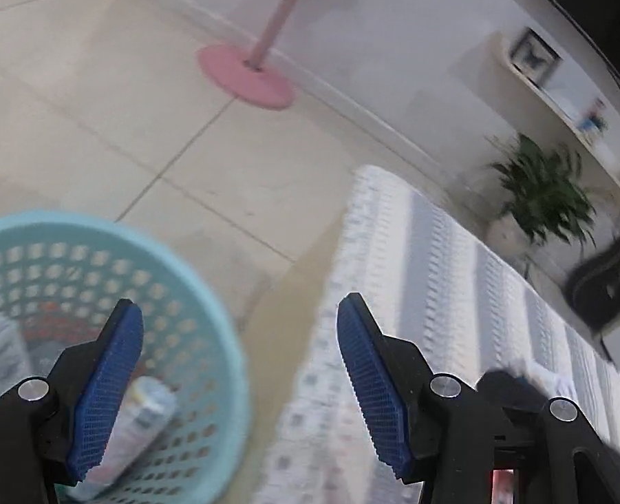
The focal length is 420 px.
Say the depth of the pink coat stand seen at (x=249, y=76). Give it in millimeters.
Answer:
Estimated at 1356 mm.
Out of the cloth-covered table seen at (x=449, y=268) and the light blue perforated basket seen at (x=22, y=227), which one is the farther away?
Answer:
The cloth-covered table is farther.
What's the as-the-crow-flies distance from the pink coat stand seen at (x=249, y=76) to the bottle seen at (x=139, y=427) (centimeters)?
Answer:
Best guess: 127.5 cm.
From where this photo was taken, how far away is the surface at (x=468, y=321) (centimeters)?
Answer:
Somewhere near 44.1 cm.
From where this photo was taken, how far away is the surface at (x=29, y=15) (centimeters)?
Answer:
Looks like 94.6 cm.
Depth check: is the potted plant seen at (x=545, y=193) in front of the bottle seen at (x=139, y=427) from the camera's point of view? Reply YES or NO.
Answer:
NO
